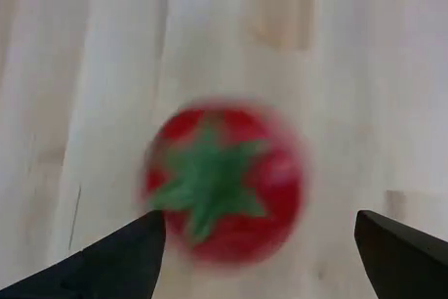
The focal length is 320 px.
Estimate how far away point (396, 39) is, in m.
0.192
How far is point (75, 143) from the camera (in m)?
0.176
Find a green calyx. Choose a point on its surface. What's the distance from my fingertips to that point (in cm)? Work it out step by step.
Where the fingertips would meet: pixel (270, 228), depth ≈ 10.9 cm
Green calyx: pixel (206, 191), depth ≈ 11.5 cm
Ahead = object depth - fingertip depth = 11.5 - 10.9 = 0.6 cm
Right of the fingertips ≈ -2.2 cm
Down from the fingertips ≈ -1.2 cm
Distance = √(ahead² + right² + down²) = √(0.6² + (-2.2)² + (-1.2)²) = 2.6 cm
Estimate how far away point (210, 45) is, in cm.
18.9
